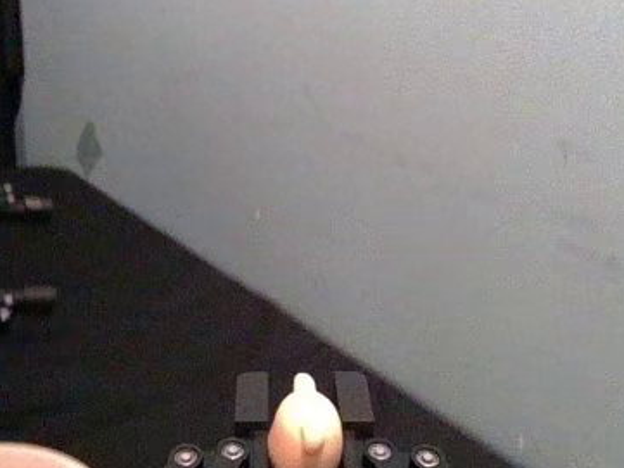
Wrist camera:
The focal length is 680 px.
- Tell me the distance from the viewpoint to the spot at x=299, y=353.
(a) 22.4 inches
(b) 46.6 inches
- a
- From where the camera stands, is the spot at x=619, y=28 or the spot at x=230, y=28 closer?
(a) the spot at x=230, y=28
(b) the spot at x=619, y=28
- b
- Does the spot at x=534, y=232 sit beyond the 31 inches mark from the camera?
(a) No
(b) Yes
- a
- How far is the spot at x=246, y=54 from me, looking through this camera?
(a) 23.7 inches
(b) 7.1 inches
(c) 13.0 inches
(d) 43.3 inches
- a
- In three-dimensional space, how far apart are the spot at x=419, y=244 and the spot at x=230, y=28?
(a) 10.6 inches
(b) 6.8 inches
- a
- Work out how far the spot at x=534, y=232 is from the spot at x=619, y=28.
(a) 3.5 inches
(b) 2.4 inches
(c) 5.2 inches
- c
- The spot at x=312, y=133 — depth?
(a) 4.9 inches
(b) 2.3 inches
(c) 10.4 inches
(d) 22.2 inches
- d
